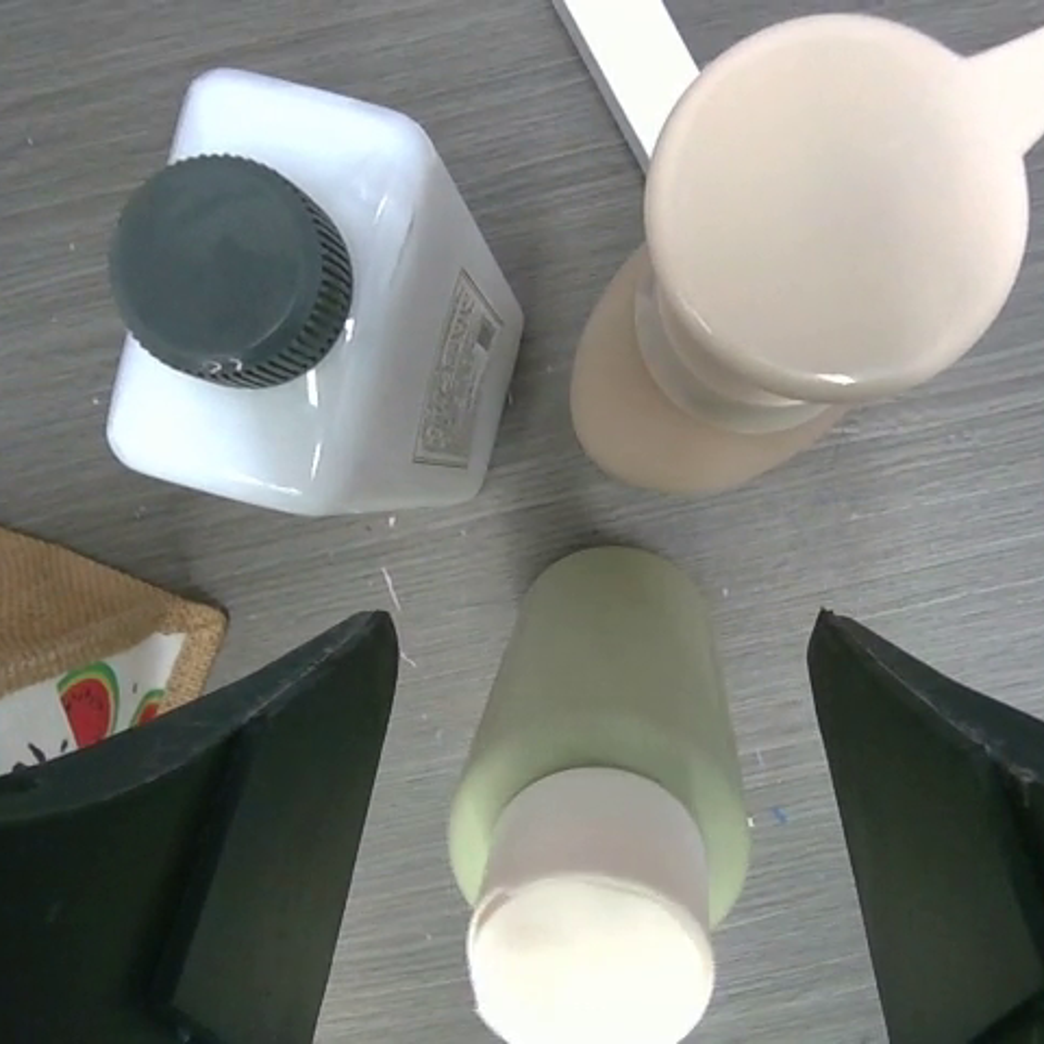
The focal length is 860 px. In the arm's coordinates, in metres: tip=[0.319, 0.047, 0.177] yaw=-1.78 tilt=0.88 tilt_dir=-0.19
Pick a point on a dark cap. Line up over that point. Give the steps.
Dark cap: pixel (322, 351)
Where the gripper would land: (609, 599)
Gap right in the image ≈ -0.046 m
Gap up in the image ≈ 0.048 m
Image right, in the arm's axes = (cos(yaw), sin(yaw)) = (cos(-1.78), sin(-1.78)) = (-0.208, -0.978)
Image up, in the arm's axes = (-sin(yaw), cos(yaw)) = (0.978, -0.208)
Move = gap right × image right + gap up × image up = -0.046 × (-0.208, -0.978) + 0.048 × (0.978, -0.208) = (0.057, 0.035) m
New position = tip + move = (0.319, 0.047) + (0.057, 0.035) = (0.376, 0.082) m
Length of the move = √(0.057² + 0.035²) = 0.067 m
Lined up before moving (within 0.02 m)? 0.067 ≥ 0.02, so no
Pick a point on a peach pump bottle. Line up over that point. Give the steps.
Peach pump bottle: pixel (831, 242)
Where the gripper would land: (609, 599)
Gap right in the image ≈ 0.030 m
Gap up in the image ≈ 0.052 m
Image right, in the arm's axes = (cos(yaw), sin(yaw)) = (cos(-1.78), sin(-1.78)) = (-0.208, -0.978)
Image up, in the arm's axes = (-sin(yaw), cos(yaw)) = (0.978, -0.208)
Move = gap right × image right + gap up × image up = 0.030 × (-0.208, -0.978) + 0.052 × (0.978, -0.208) = (0.045, -0.040) m
New position = tip + move = (0.319, 0.047) + (0.045, -0.040) = (0.364, 0.007) m
Length of the move = √(0.045² + (-0.040)²) = 0.060 m
Lined up before moving (within 0.02 m)? 0.060 ≥ 0.02, so no
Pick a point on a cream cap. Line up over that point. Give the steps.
Cream cap: pixel (592, 918)
Where the gripper would land: (609, 599)
Gap right in the image ≈ 0.000 m
Gap up in the image ≈ -0.036 m
Image right, in the arm's axes = (cos(yaw), sin(yaw)) = (cos(-1.78), sin(-1.78)) = (-0.208, -0.978)
Image up, in the arm's axes = (-sin(yaw), cos(yaw)) = (0.978, -0.208)
Move = gap right × image right + gap up × image up = 0.000 × (-0.208, -0.978) + (-0.036) × (0.978, -0.208) = (-0.035, 0.007) m
New position = tip + move = (0.319, 0.047) + (-0.035, 0.007) = (0.284, 0.054) m
Length of the move = √((-0.035)² + 0.007²) = 0.036 m
Lined up before moving (within 0.02 m)? 0.036 ≥ 0.02, so no
